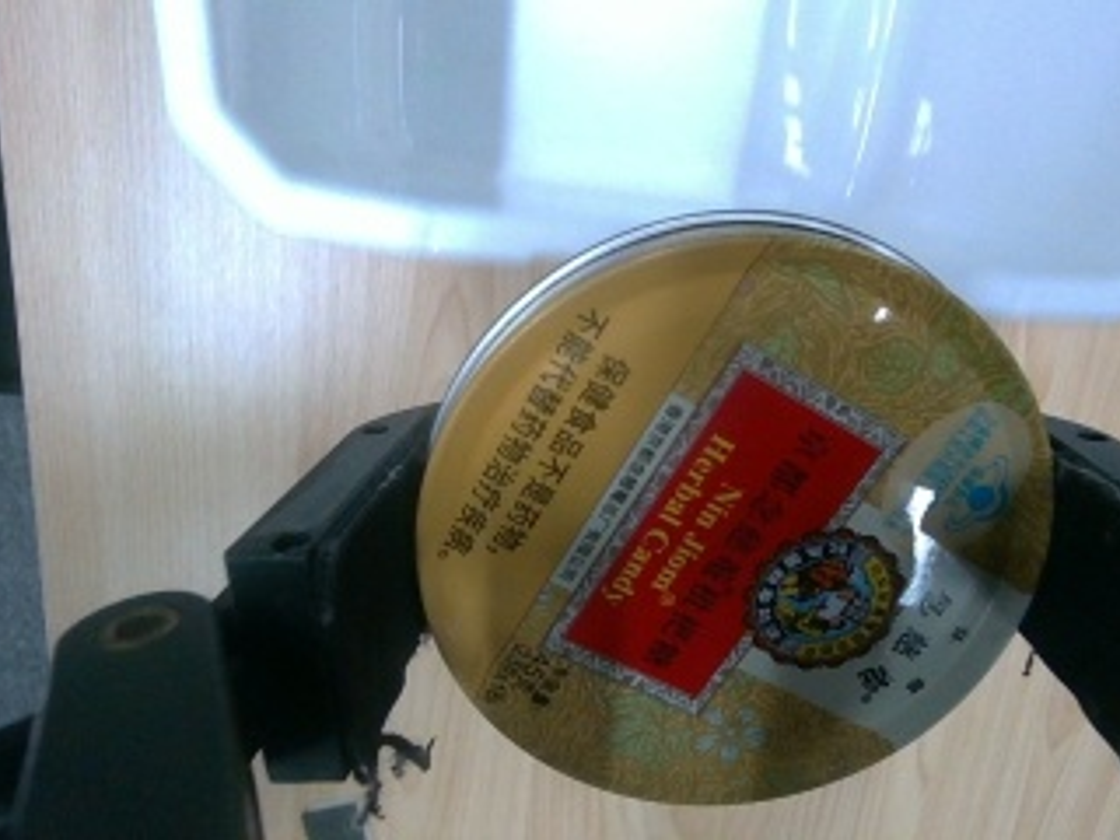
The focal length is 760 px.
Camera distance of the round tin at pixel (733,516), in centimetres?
7.9 centimetres.
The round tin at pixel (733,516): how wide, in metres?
0.066 metres.
